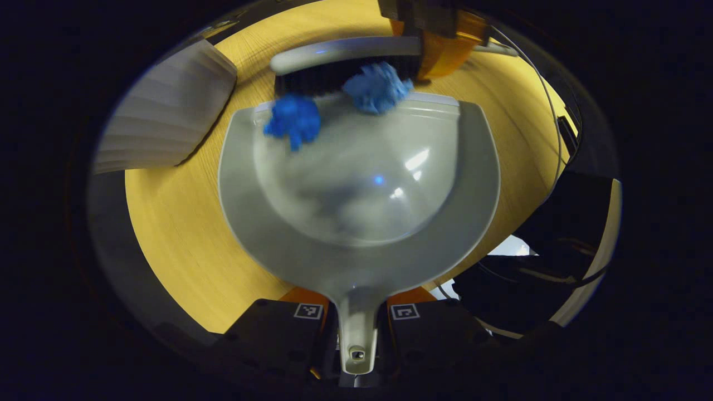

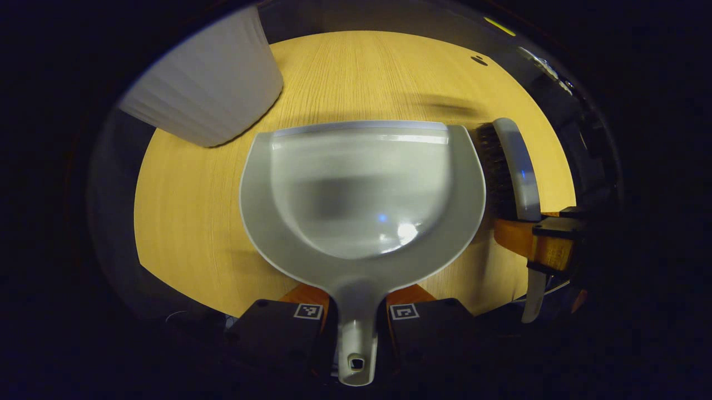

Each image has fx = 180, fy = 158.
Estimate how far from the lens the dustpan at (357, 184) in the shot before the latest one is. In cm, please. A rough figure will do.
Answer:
13
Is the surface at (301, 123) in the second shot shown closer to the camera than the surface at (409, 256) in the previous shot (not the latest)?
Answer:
No.
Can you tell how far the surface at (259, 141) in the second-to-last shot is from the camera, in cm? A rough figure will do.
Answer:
13
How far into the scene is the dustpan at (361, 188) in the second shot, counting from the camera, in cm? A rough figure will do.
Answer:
13
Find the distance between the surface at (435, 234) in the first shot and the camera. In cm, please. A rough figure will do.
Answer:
12
